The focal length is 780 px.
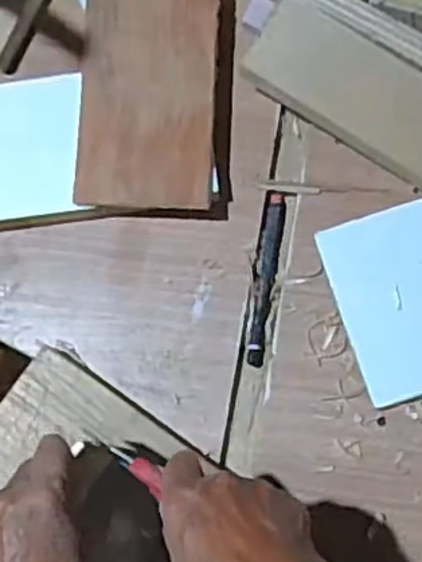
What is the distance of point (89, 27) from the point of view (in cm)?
56.1

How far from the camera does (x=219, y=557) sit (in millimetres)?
348

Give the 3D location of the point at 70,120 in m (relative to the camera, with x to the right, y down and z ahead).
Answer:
(-0.093, -0.105, 0.542)

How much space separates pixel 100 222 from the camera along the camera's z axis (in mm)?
546

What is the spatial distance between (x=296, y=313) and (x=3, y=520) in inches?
8.96

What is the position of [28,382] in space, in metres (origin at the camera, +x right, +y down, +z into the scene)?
(-0.117, 0.066, 0.509)

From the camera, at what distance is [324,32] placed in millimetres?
526

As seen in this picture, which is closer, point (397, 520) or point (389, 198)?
point (397, 520)

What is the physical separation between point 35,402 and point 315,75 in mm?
279

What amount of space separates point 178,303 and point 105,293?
0.050 metres

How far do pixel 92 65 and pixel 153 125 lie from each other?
6.5cm

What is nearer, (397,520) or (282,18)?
(397,520)

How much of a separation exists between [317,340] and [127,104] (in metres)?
0.203

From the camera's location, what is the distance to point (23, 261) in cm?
55.0

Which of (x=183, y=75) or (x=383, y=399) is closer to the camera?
(x=383, y=399)

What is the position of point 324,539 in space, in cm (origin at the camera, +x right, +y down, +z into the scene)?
(7.2, 16.5, 48.0)

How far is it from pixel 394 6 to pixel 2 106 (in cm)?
27.1

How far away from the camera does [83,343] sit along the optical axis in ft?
1.732

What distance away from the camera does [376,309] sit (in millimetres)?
504

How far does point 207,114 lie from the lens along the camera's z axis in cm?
53.2

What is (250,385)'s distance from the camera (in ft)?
1.699
